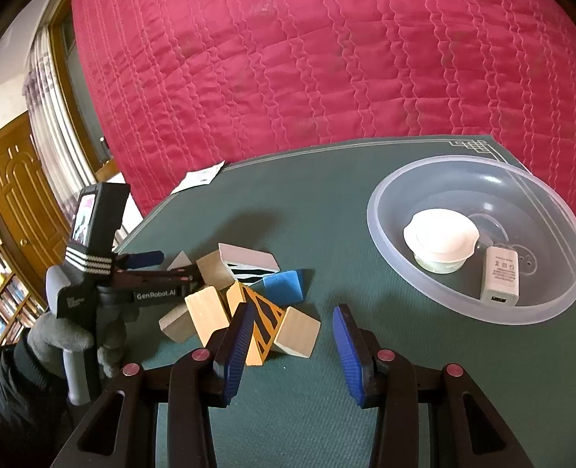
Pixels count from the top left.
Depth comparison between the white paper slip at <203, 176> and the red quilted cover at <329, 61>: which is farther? the white paper slip
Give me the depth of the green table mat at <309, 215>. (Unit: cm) 28.8 cm
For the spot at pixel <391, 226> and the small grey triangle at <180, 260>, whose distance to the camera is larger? the small grey triangle at <180, 260>
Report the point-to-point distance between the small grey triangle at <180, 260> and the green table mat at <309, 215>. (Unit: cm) 15.7 cm
